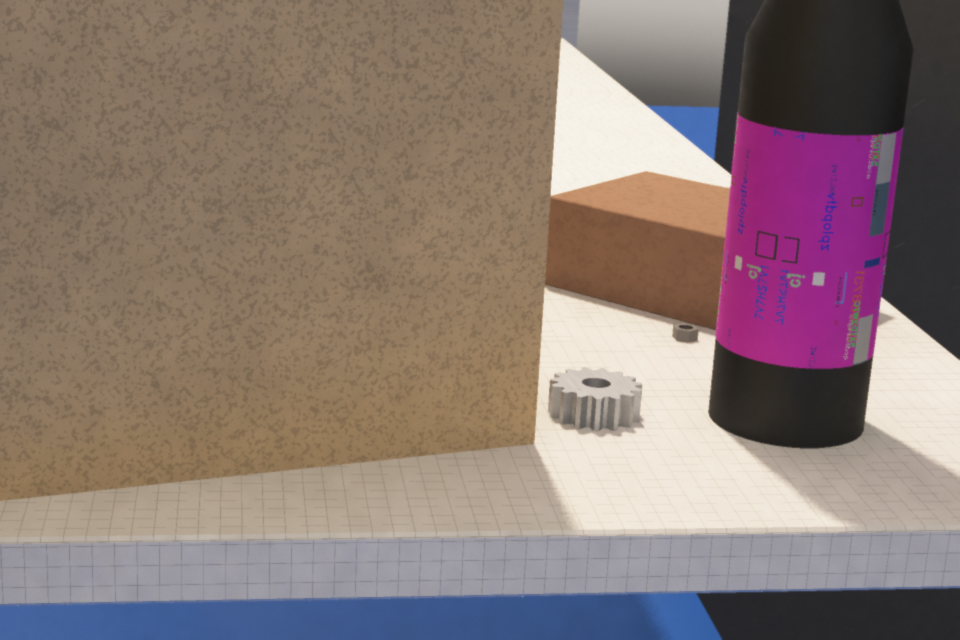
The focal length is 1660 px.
Okay, the gear located at <595, 399> versus the nut located at <685, 332>: which one's closer to the camera?
gear
What's the camera depth reading for the spot at pixel <850, 425> in centimeters? Number only.
78.9
Give me the depth of the spot at pixel <865, 189>. Answer in centimeters. Number only.
74.8
Order the spot at pixel <410, 176> and the spot at pixel <721, 215> by distance to the camera: which is closest?
spot at pixel <410, 176>
What's the distance from my viewpoint to the spot at pixel <406, 347> in centimeters? Number only.
73.1
How far away from the viewer does the spot at pixel <137, 141> sit in centimeters? Number only.
65.8
Quick one: depth of the spot at pixel <871, 267> in centimeters? Number only.
76.6
